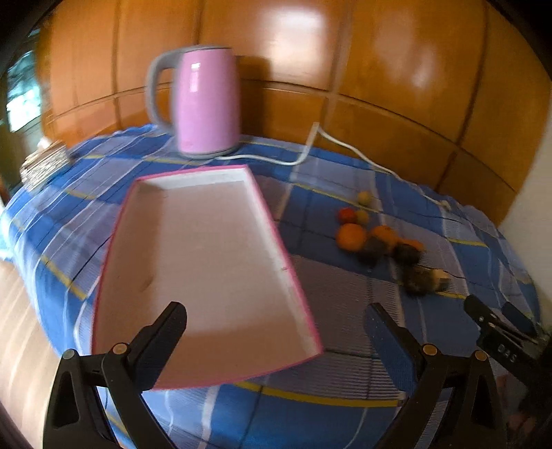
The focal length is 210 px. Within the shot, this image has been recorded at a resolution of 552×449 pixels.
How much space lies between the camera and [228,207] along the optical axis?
0.302 m

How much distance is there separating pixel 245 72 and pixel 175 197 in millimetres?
390

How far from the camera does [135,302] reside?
180mm

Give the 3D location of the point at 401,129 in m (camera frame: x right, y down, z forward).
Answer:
(0.328, -0.287, 0.423)

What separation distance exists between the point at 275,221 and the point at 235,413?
0.829 ft

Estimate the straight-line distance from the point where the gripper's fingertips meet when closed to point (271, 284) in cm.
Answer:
9.0

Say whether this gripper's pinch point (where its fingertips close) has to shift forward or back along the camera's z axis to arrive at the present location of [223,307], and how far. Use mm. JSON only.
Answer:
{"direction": "forward", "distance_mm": 63}

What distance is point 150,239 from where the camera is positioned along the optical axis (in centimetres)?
24.5

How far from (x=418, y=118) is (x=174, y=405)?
693 millimetres

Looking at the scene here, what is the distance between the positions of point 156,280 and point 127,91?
0.745 meters

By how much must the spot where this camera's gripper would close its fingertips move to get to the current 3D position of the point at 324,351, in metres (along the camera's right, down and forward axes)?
(0.046, 0.067, 0.042)

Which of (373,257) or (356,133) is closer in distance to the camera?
(373,257)

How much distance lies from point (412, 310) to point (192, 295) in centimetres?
25.8

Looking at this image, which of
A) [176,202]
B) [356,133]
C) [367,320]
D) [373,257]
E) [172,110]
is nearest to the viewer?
[367,320]

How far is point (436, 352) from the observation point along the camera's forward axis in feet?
0.179

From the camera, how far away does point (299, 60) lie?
14.89 inches

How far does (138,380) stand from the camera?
52 mm

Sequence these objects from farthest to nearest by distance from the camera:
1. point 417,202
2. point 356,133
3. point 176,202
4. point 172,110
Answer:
1. point 356,133
2. point 417,202
3. point 172,110
4. point 176,202

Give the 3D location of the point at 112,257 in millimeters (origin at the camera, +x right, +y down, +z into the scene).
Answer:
(-185, 19, 192)

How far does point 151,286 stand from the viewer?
7.82 inches

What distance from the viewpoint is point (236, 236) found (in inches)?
10.42

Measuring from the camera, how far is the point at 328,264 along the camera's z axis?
262 millimetres

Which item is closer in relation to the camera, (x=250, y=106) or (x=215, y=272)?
(x=215, y=272)

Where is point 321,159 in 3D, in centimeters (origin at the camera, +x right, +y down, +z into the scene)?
(11.5, -19.7, 47.9)

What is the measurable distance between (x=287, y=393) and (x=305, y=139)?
0.541 m

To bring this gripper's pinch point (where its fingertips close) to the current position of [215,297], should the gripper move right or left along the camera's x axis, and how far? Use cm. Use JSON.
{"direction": "left", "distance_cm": 5.9}

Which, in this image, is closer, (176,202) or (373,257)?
(373,257)
